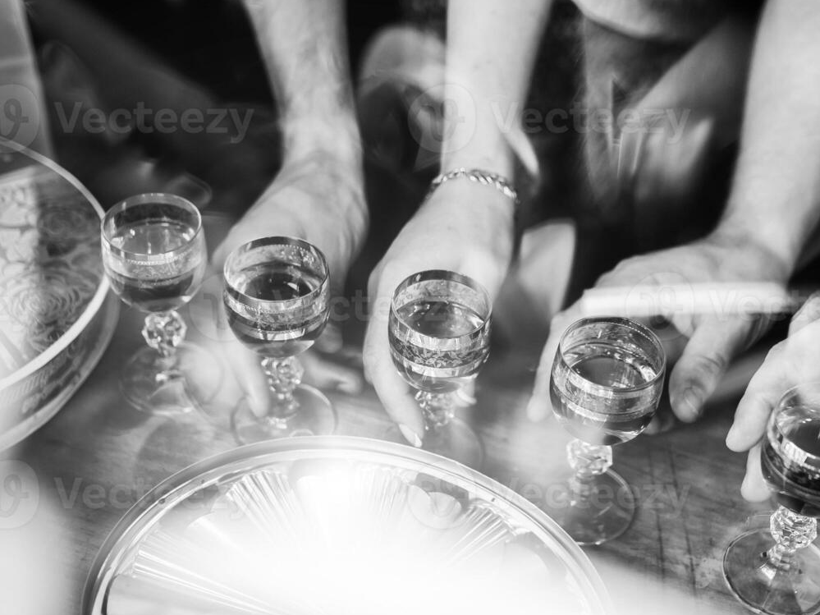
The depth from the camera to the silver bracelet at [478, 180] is 77.9 centimetres.
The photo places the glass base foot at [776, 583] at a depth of 59.3 centimetres.
